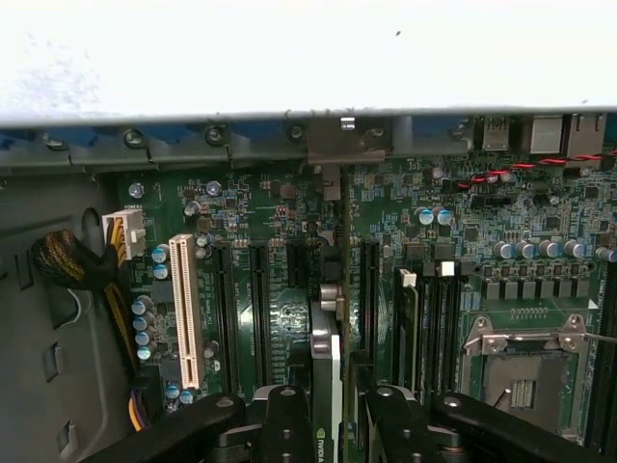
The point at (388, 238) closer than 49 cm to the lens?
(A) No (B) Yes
B

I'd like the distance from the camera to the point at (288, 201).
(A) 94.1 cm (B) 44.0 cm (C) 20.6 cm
C

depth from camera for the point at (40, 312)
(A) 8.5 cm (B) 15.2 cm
B

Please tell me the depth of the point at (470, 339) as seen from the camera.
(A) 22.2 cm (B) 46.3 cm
A

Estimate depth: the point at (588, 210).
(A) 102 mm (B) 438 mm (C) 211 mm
C

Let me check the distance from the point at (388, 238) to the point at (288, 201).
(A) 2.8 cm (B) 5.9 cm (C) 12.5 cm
B

